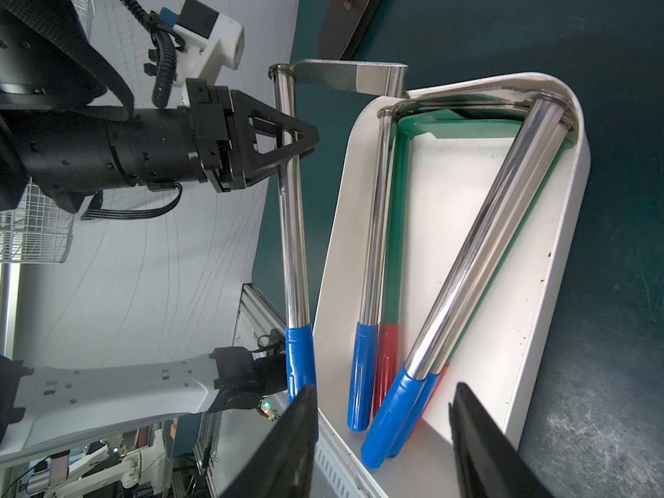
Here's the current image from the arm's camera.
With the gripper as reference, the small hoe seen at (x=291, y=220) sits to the left.
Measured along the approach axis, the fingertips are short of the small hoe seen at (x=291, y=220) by 18 centimeters.
